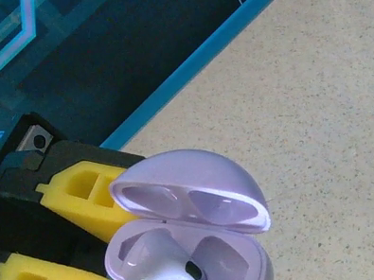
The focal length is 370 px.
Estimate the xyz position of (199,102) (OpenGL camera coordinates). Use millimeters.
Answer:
(21, 60, -613)

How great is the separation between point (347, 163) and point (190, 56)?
1.407ft

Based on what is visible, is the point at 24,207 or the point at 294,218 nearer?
the point at 24,207

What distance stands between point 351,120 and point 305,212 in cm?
12.8

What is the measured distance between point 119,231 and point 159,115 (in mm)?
546

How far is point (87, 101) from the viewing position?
2.230 ft

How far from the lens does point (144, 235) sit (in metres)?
0.103

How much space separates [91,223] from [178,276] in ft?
0.137

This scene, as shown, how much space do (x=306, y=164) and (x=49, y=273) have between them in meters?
0.360

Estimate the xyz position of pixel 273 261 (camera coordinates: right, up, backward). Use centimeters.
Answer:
(8.9, -12.6, -37.0)

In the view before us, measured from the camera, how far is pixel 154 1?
67.1 cm

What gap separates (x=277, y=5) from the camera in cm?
66.7

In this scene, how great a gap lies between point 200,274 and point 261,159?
14.93 inches

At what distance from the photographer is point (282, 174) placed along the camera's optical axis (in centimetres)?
43.3

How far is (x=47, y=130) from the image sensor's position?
17.2 centimetres

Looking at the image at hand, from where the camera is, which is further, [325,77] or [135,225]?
[325,77]

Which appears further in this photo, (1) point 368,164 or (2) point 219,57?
(2) point 219,57

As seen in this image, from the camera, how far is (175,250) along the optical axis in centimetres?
9.8

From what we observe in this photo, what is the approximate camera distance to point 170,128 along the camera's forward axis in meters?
0.614

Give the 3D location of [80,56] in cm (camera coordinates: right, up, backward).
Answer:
(-17.7, 13.8, -64.5)

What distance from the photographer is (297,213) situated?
15.33 inches

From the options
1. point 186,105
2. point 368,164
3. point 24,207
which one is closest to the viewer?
point 24,207

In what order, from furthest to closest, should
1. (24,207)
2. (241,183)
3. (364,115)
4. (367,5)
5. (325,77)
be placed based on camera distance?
(367,5) > (325,77) > (364,115) > (24,207) > (241,183)
